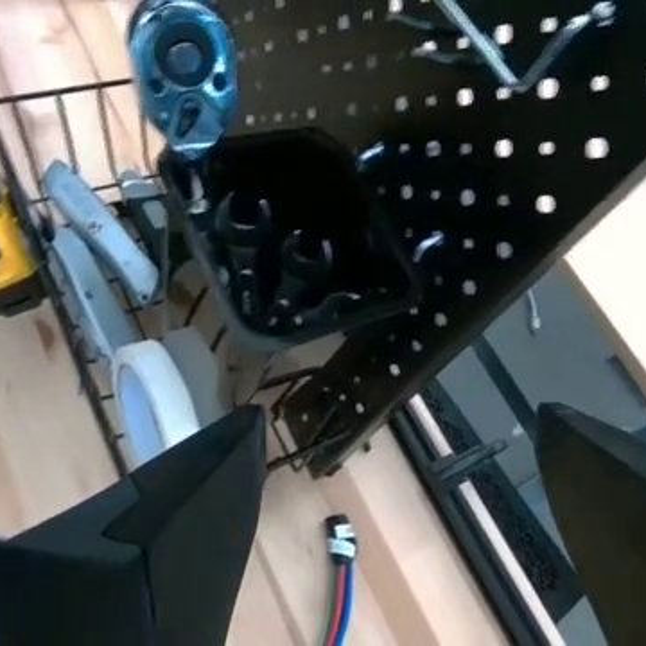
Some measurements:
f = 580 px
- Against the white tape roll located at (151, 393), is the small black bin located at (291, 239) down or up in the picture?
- up
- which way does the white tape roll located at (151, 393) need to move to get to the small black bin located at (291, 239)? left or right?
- right
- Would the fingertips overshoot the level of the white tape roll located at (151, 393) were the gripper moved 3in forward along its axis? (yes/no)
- no
